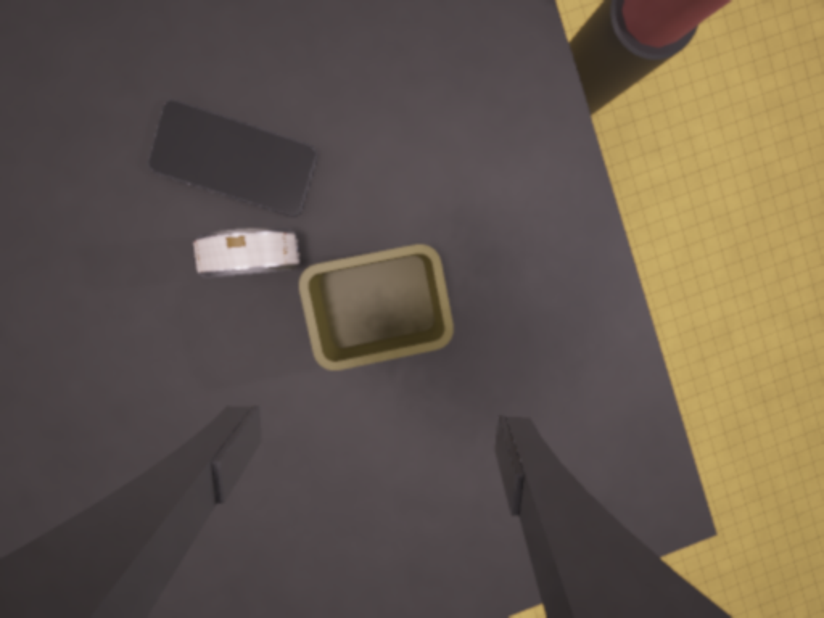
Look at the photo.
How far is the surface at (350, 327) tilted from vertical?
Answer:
90°.
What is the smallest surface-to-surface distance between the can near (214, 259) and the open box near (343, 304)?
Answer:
1.2 cm.
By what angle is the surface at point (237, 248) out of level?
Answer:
4°.
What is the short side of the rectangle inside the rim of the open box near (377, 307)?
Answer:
7.5 cm.
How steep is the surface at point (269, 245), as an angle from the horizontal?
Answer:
39°.
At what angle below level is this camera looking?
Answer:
84°.
